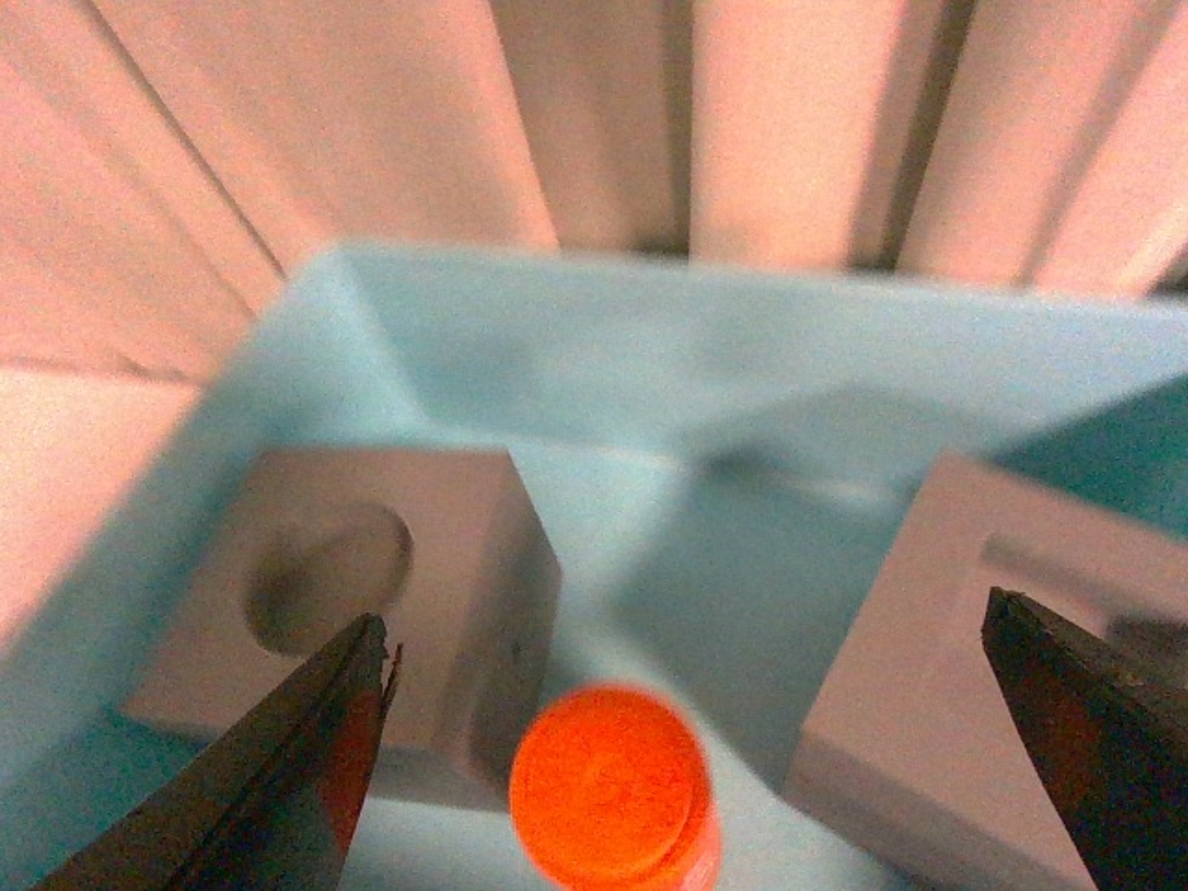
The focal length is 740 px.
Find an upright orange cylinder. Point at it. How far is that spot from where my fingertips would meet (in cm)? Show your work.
Where the fingertips would meet: at (652, 620), depth ≈ 10.0 cm
Upright orange cylinder: at (613, 789), depth ≈ 15.9 cm
Forward = object depth - fingertip depth = 15.9 - 10.0 = 5.9 cm
Right of the fingertips ≈ -0.4 cm
Down from the fingertips ≈ 5.0 cm
Distance = √(forward² + right² + down²) = √(5.9² + (-0.4)² + 5.0²) = 7.7 cm
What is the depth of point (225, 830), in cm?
6.4
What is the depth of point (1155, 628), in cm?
17.2
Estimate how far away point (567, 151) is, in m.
0.241
